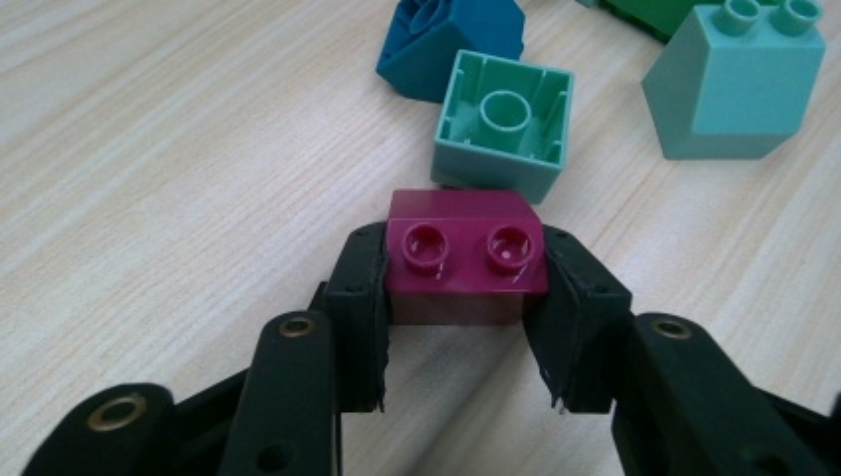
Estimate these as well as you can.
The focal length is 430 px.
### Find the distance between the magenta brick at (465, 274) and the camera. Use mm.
80

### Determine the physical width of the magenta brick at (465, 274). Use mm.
29

